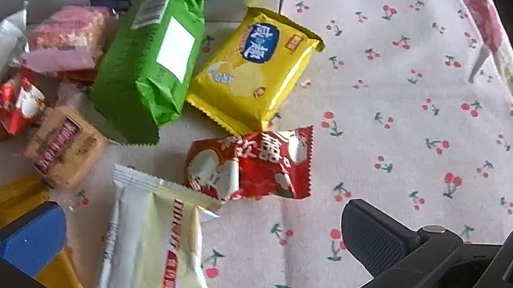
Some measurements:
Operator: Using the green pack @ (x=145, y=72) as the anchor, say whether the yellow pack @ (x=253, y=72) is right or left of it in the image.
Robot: right
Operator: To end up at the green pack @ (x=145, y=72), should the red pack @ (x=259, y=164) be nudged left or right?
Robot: left
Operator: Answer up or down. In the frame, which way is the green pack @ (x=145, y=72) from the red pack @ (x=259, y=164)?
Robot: up
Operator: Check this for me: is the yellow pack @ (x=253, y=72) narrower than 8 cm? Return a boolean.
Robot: true
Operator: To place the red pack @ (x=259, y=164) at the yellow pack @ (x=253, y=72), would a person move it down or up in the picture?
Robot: up
